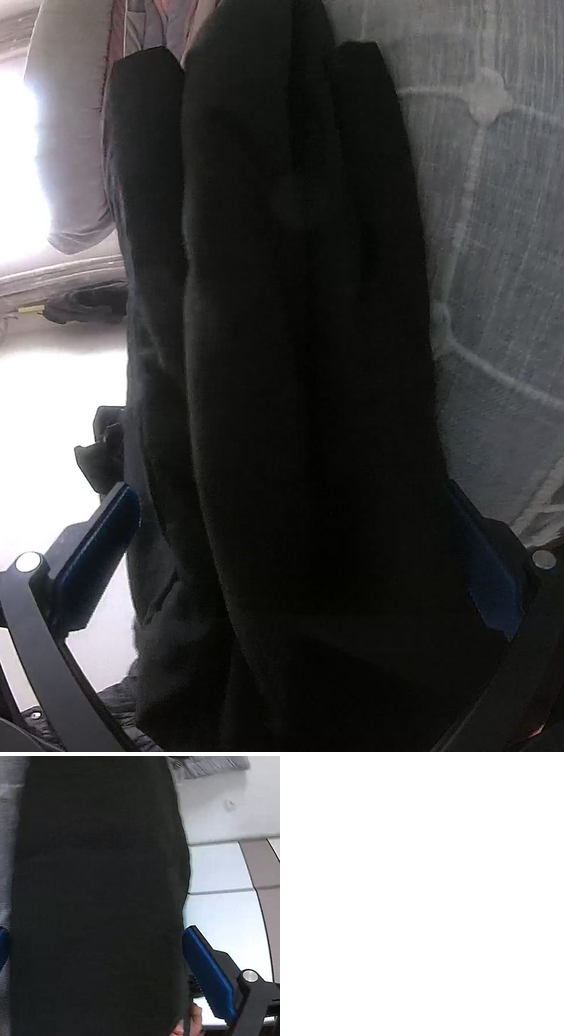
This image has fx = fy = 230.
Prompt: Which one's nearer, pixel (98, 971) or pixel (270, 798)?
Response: pixel (98, 971)

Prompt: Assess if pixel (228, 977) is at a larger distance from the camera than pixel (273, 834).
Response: No.

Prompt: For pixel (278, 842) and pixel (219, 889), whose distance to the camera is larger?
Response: pixel (278, 842)

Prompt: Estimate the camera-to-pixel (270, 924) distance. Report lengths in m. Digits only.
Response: 1.21

